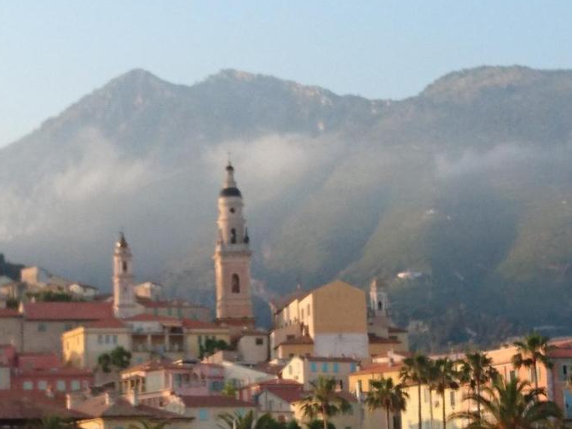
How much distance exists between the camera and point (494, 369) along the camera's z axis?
77965 millimetres

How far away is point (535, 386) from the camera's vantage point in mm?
79595

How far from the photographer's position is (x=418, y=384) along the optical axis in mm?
78662

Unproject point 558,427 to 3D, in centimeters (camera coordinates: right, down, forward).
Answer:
(911, 713, 5807)

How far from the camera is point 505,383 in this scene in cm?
5786

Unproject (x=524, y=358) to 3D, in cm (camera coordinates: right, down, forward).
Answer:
(1065, 643, 7751)

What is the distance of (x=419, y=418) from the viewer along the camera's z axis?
77.3 m

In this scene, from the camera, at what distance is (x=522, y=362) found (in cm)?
7279

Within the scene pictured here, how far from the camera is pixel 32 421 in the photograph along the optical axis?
7813cm

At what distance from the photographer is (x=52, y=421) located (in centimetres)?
6938

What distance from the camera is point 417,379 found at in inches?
3050

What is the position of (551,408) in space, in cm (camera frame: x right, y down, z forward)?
(875, 639, 5734)
